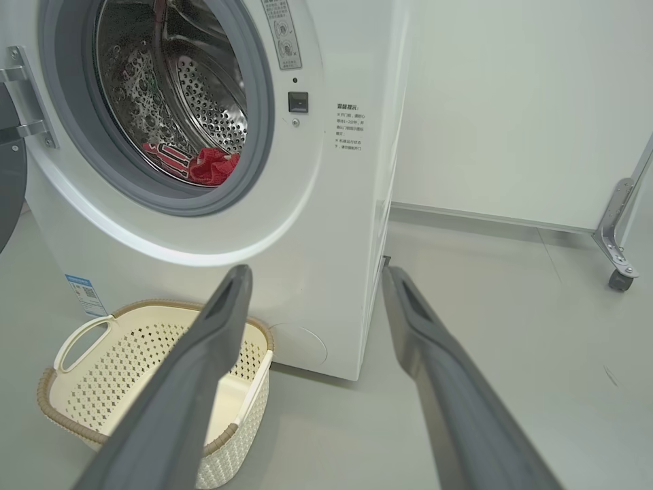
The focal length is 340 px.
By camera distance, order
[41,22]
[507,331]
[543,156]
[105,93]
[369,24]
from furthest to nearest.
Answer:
1. [543,156]
2. [507,331]
3. [105,93]
4. [41,22]
5. [369,24]

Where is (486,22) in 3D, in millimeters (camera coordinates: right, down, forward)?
(335, -469, 748)

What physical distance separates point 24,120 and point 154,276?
0.889ft

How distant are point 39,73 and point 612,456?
2.907ft

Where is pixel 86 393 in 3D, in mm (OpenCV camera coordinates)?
(-331, 204, 417)

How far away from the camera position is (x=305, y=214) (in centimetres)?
39.1

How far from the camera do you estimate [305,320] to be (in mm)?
470

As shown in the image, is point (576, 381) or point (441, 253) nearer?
point (576, 381)

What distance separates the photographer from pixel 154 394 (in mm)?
67

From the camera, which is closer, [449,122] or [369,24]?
[369,24]

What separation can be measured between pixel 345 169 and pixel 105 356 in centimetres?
43.1

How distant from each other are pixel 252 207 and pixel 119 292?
311 mm

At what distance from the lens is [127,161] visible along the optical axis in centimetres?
48.9

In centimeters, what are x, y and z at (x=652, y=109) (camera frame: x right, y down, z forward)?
(71.8, -29.9, 76.8)

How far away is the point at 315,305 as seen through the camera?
452 mm

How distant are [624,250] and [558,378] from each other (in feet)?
1.691

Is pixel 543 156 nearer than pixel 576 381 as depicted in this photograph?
No

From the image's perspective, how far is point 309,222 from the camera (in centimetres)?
39.5

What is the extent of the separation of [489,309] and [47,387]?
0.772 meters

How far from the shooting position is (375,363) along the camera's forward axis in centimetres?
61.6

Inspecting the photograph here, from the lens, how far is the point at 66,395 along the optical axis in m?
0.386

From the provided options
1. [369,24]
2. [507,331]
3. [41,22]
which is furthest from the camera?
[507,331]

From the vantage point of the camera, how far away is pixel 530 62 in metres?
0.769
